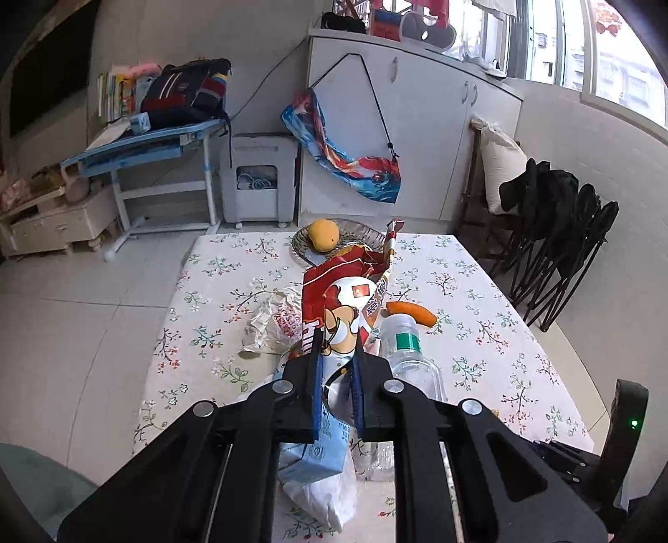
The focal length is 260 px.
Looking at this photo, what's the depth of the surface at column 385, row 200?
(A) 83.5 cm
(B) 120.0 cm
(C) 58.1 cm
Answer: (B) 120.0 cm
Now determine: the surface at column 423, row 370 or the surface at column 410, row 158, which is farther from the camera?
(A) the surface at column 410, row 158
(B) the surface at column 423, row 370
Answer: (A) the surface at column 410, row 158
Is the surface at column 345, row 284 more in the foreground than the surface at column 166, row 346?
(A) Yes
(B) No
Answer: (A) Yes
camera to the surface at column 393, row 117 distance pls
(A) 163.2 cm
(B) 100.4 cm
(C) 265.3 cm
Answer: (B) 100.4 cm
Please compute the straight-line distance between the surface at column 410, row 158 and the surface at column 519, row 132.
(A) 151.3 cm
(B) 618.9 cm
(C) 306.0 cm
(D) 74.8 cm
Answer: (D) 74.8 cm
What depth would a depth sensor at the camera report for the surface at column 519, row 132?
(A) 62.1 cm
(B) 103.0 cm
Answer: (B) 103.0 cm
